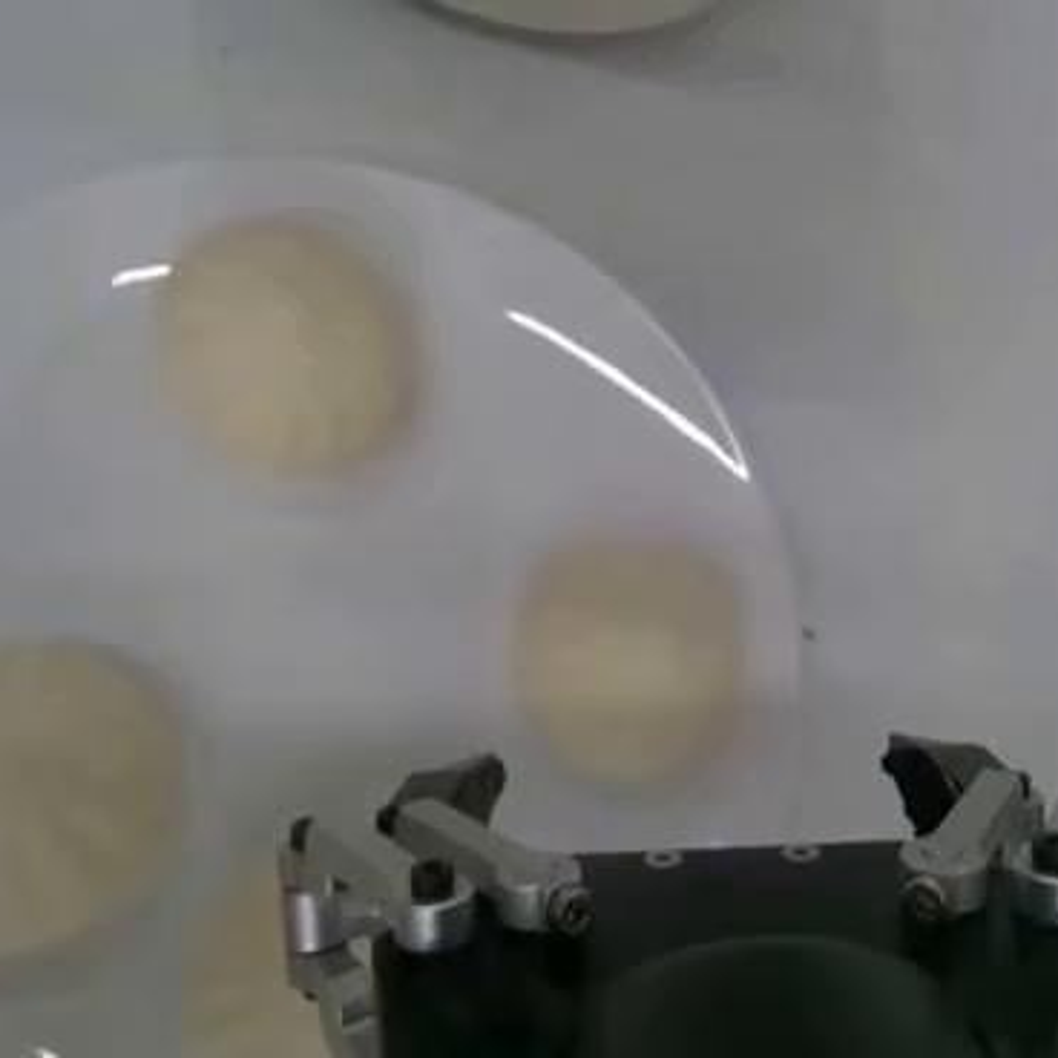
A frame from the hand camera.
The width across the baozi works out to 8.8 centimetres.
